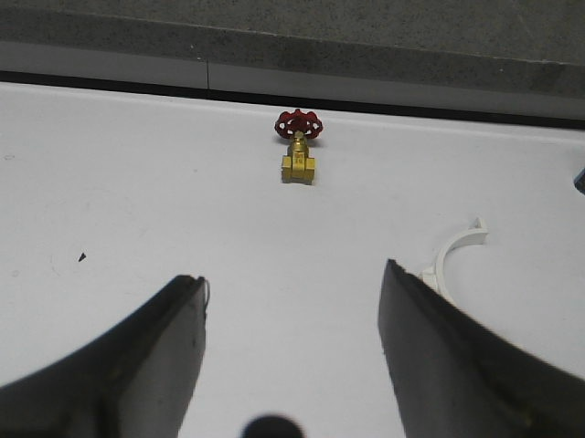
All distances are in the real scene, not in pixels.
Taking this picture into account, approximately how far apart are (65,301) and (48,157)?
0.169 meters

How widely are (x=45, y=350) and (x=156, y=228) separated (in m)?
0.131

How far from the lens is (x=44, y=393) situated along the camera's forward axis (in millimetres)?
64

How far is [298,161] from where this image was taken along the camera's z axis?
461 mm

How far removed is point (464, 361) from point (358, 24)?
481 mm

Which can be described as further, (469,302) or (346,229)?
(346,229)

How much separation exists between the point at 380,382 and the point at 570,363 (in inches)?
6.45

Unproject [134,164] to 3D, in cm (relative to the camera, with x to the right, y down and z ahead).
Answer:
(-16.4, -3.5, 46.5)

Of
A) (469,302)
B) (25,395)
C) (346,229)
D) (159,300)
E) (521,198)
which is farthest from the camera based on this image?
(521,198)

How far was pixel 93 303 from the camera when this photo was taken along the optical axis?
36.6 cm

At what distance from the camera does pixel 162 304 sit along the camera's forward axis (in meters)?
0.098

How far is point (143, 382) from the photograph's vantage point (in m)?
0.078

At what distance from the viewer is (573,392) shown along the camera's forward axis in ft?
0.217

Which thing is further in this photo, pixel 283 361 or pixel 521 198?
pixel 521 198

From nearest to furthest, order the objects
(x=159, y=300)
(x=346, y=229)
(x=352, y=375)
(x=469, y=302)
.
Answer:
(x=159, y=300) < (x=352, y=375) < (x=469, y=302) < (x=346, y=229)

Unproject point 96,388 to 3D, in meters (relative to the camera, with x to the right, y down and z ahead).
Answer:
(-0.029, 0.028, 0.066)

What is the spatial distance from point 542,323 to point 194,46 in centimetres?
43.6

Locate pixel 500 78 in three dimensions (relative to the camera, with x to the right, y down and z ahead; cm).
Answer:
(23.4, -13.6, 50.9)

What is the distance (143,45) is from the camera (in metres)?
0.488

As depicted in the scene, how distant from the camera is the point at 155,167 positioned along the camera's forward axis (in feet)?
1.529

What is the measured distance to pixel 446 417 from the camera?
0.269 ft

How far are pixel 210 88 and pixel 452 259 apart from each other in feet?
1.101
